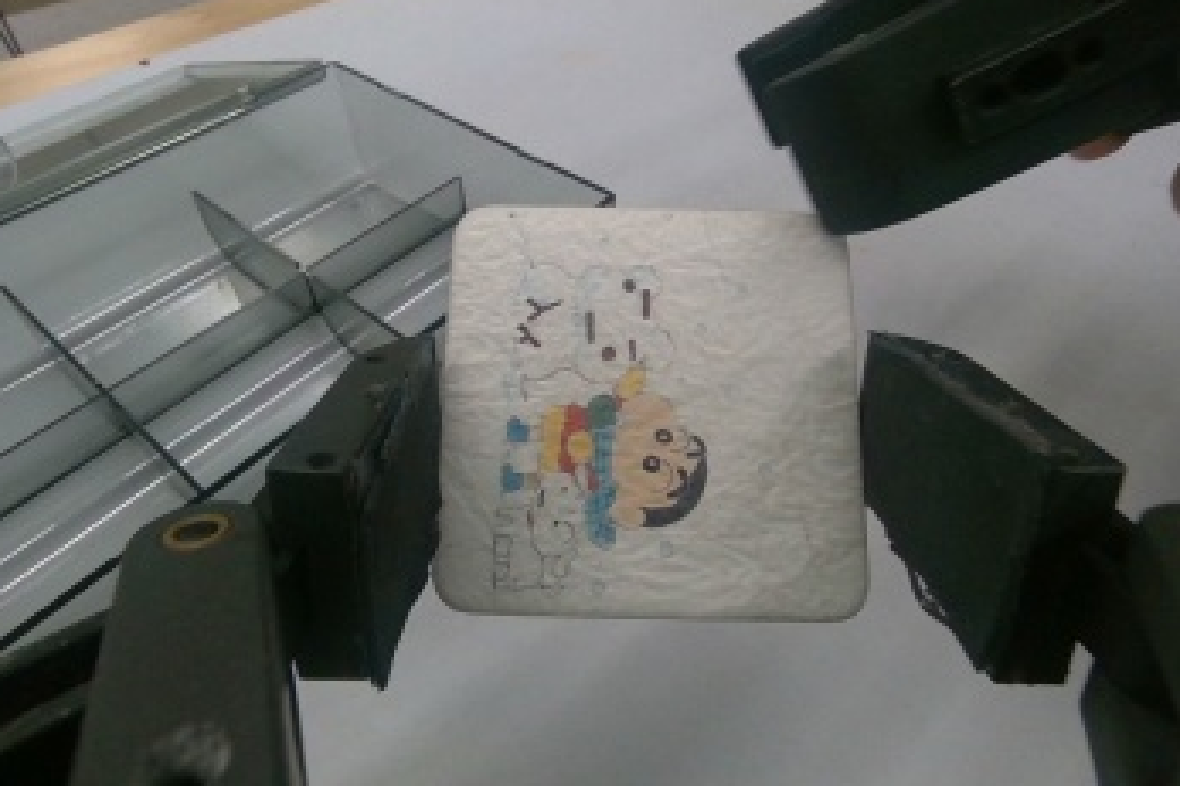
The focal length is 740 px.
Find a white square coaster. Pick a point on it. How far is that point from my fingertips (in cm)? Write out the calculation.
Where the fingertips would meet: pixel (641, 391), depth ~ 11.2 cm
White square coaster: pixel (651, 454), depth ~ 9.0 cm
Ahead = object depth - fingertip depth = 9.0 - 11.2 = -2.2 cm
Right of the fingertips ~ -0.1 cm
Down from the fingertips ~ 0.7 cm
Distance = sqrt(ahead**2 + right**2 + down**2) = sqrt((-2.2)**2 + (-0.1)**2 + 0.7**2) = 2.3 cm
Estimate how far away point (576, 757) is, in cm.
14.6
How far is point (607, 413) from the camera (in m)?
0.09
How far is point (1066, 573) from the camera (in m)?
0.07
